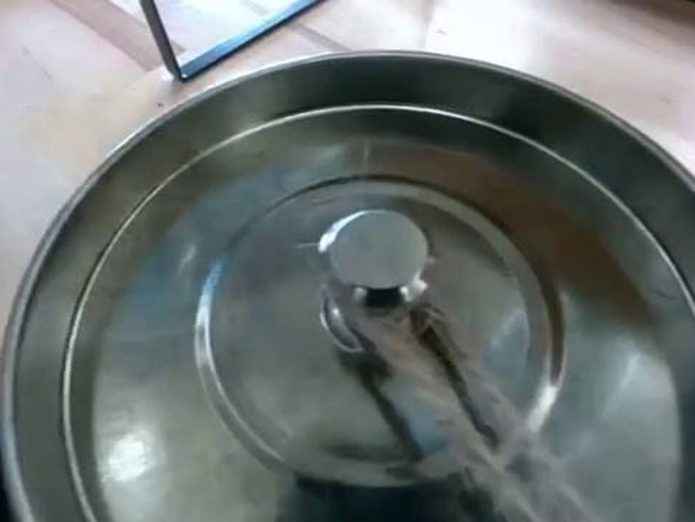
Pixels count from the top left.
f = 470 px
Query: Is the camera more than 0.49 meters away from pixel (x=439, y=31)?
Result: no
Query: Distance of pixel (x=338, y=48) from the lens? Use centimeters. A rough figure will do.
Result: ~22 centimeters
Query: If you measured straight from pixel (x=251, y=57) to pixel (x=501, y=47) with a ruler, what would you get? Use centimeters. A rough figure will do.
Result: ~12 centimeters
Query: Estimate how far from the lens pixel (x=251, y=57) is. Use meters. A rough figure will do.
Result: ~0.22 meters
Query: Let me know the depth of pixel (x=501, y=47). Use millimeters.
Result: ~218 millimeters
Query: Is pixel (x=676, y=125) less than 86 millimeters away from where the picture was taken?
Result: no
